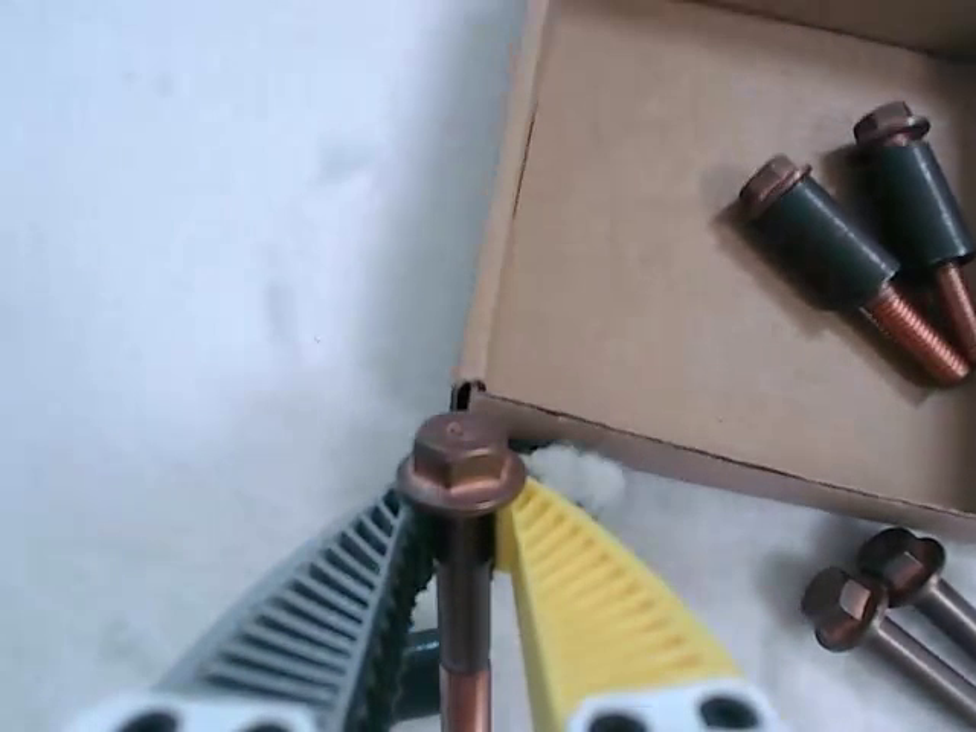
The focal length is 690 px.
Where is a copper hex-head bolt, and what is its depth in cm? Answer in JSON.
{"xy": [798, 217], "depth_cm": 18.8}
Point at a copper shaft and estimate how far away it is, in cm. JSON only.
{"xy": [889, 311], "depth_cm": 18.5}
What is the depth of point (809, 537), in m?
0.177
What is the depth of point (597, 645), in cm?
8.5
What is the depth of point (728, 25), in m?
0.224
